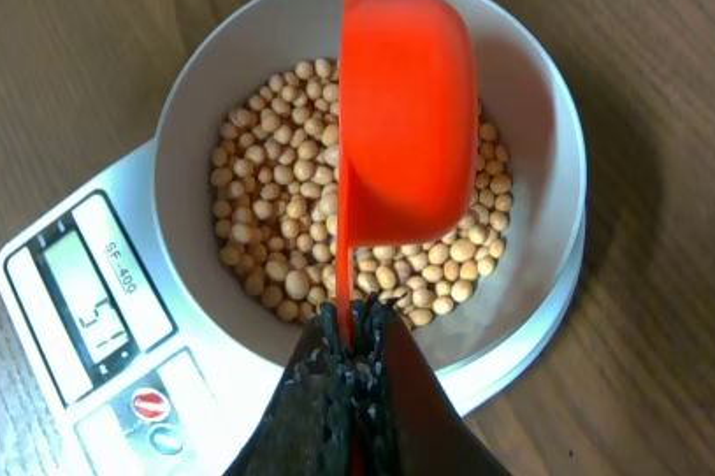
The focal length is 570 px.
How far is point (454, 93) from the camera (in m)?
0.12
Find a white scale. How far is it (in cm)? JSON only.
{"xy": [155, 387], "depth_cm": 21.1}
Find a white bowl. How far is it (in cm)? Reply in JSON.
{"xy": [280, 32], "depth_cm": 18.4}
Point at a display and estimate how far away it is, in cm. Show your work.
Pixel: (101, 325)
Edge pixels: (58, 239), (112, 351)
Apparent span = √((112 - 58)² + (351 - 239)²) = 124 px
Physical span ≈ 5.1 cm
Distance = focal length · physical span / apparent span = 570 · 5.1 / 124 = 23.4 cm
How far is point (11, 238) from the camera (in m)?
0.26
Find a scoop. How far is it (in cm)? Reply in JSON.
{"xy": [408, 71], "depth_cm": 12.0}
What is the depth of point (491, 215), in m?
0.19
